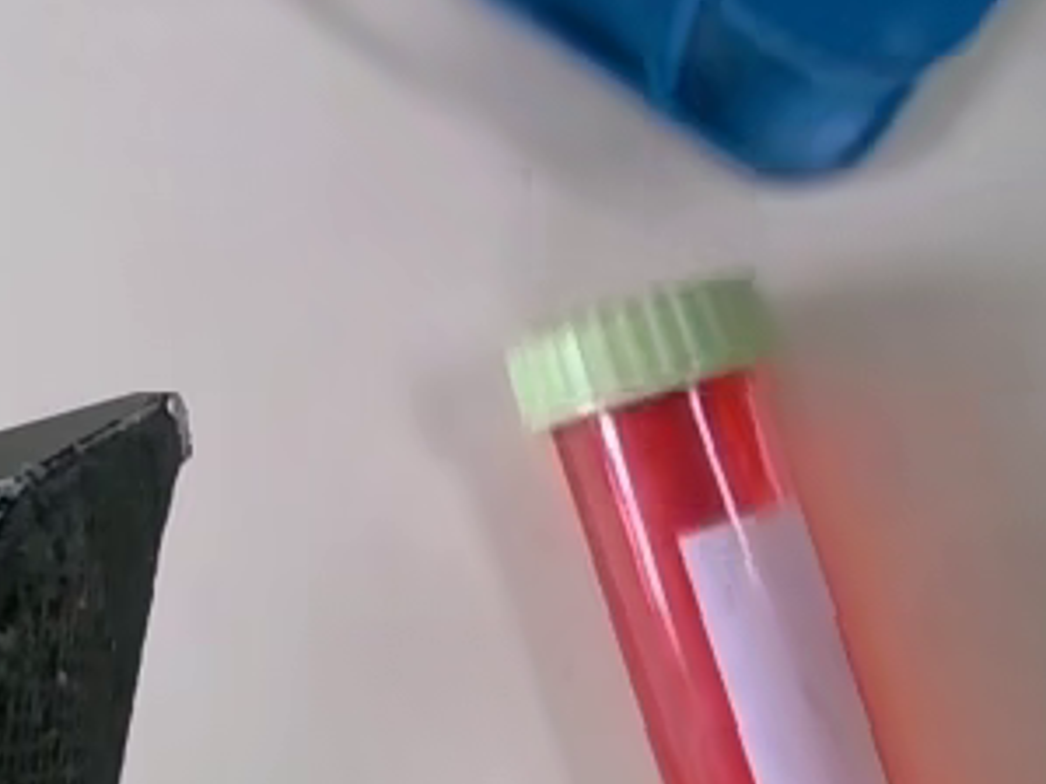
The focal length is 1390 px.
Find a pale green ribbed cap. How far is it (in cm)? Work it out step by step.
Position in the image: (666, 337)
Endpoints: (515, 385), (766, 308)
Size in pixels = sqrt((766 - 515)^2 + (385 - 308)^2) = 263 px
Actual size ≈ 3.4 cm
Distance from the camera = focal length * actual size / size in pixels = 1390 * 3.4 / 263 = 18.0 cm
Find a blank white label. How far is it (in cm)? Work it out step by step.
Position in the image: (760, 589)
Endpoints: (750, 769), (870, 731)
Size in pixels = sqrt((870 - 750)^2 + (769 - 731)^2) = 126 px
Actual size ≈ 1.6 cm
Distance from the camera = focal length * actual size / size in pixels = 1390 * 1.6 / 126 = 17.7 cm
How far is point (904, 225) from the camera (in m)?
0.20
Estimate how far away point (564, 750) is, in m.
0.19
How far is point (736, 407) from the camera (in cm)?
17.4
